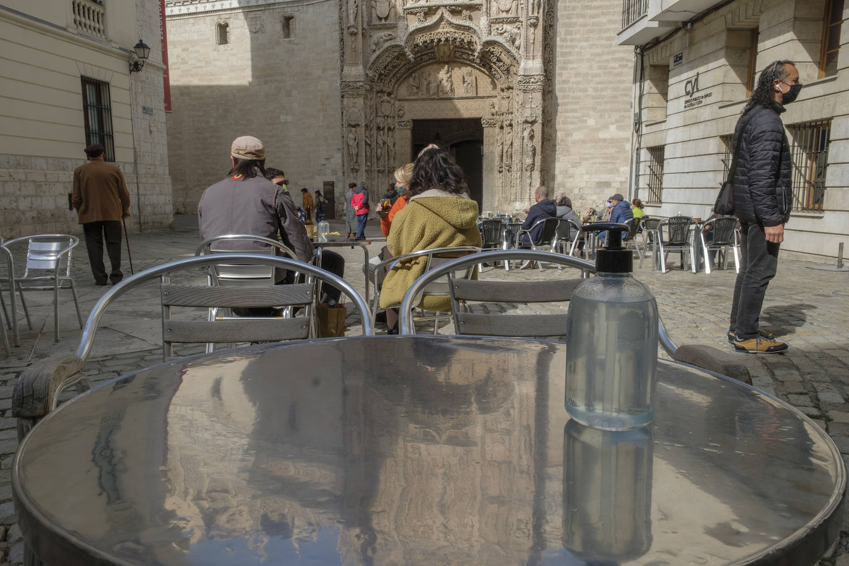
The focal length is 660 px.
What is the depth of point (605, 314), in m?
1.016
